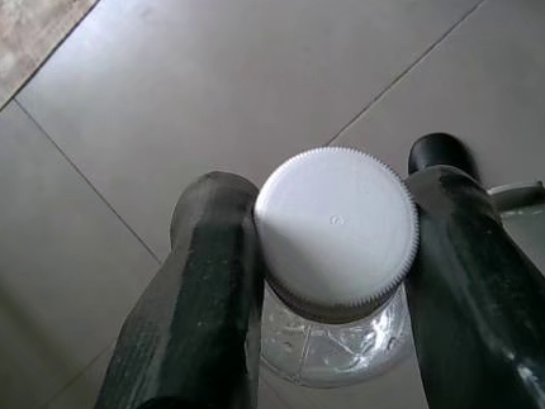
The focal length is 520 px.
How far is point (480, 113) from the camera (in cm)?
59.9
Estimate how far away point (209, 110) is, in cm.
65.3
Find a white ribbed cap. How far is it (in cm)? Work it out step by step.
Pixel: (335, 212)
Edges: (319, 148), (360, 316)
Span in pixels = sqrt((360 - 319)^2 + (316 - 148)^2) = 173 px
Physical span ≈ 2.9 cm
Depth = focal length * physical span / span in pixels = 520 * 2.9 / 173 = 8.7 cm
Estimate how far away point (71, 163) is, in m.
0.699
